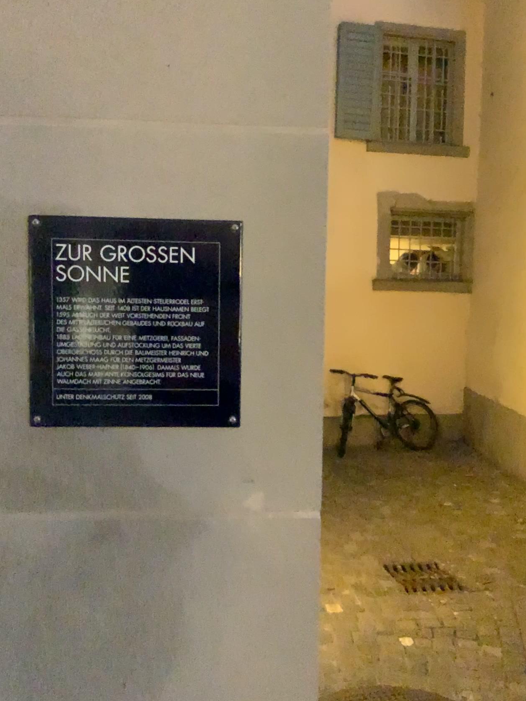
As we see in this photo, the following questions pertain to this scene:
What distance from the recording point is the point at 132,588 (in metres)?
0.93

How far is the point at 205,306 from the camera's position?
2.96 feet

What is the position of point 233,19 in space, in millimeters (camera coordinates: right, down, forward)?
(-38, -433, 878)

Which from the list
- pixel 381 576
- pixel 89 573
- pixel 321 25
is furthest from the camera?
pixel 381 576

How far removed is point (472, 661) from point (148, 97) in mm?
2846

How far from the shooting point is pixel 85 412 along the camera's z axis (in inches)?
35.7

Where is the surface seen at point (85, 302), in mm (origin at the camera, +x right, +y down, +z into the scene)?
(-235, -63, 896)

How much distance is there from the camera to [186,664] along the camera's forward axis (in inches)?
37.0

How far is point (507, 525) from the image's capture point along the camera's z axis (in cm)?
482

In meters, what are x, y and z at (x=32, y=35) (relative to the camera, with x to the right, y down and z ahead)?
(-0.30, -0.41, 0.88)

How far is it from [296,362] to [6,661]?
1.86 ft

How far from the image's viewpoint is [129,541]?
0.92m

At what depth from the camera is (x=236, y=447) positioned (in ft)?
3.02

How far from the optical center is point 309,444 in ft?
2.97

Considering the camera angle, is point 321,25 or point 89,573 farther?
point 89,573

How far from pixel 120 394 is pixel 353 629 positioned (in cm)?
270

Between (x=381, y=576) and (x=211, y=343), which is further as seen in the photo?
(x=381, y=576)

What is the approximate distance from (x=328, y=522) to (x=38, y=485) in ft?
14.0

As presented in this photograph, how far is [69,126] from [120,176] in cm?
9

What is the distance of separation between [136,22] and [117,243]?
0.94ft

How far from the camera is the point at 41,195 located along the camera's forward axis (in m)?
0.89

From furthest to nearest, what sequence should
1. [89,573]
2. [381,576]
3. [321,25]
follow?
[381,576] → [89,573] → [321,25]

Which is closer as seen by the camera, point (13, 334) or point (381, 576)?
point (13, 334)
